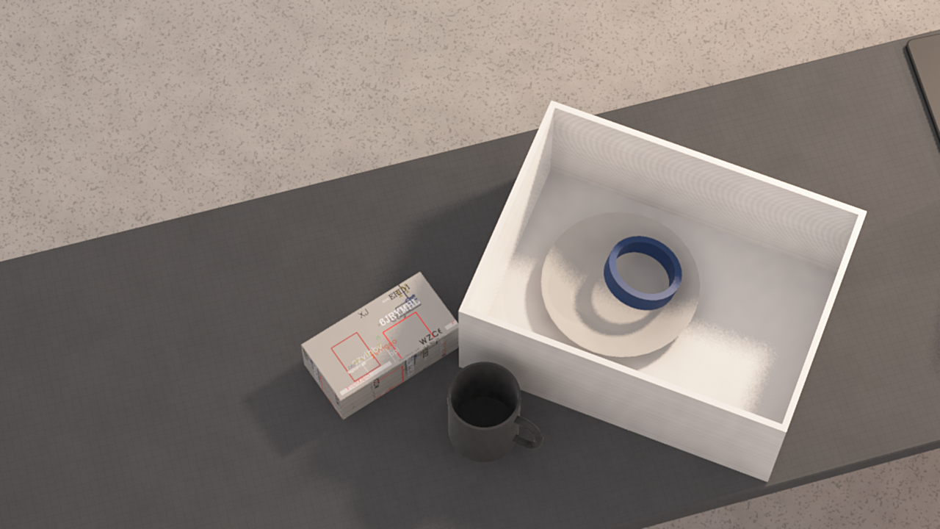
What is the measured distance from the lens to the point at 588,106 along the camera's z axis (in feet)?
12.01

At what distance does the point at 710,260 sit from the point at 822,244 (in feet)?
0.47

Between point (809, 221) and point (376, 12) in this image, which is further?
point (376, 12)

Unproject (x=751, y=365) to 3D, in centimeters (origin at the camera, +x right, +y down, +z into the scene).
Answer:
(34.6, 12.4, 273.8)

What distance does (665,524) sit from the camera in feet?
11.02

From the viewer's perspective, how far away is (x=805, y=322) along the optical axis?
108.73 inches

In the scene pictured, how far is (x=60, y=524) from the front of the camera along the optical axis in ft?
8.70

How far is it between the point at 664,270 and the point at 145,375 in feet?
2.15

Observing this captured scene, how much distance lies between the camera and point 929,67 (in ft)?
9.53

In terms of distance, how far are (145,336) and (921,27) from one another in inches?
62.40

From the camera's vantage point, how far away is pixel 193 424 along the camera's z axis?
2.71 metres

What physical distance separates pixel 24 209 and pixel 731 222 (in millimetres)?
1312

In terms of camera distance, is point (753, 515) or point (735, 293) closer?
point (735, 293)

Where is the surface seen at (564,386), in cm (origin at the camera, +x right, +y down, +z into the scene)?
(11.3, 14.5, 266.1)

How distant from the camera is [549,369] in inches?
103.72

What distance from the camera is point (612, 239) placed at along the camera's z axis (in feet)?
9.18

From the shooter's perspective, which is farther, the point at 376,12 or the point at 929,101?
the point at 376,12
